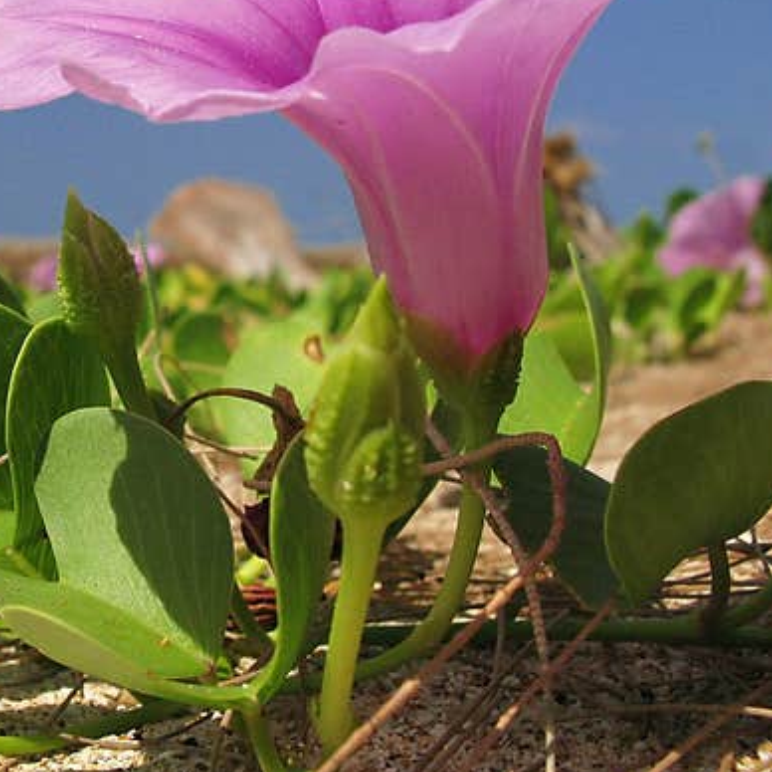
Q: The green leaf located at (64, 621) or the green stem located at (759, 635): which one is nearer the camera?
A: I'd say the green leaf.
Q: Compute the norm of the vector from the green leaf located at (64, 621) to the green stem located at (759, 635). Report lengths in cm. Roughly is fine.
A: It's about 6 centimeters.
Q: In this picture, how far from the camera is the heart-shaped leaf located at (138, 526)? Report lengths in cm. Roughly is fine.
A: 15 centimeters from the camera.
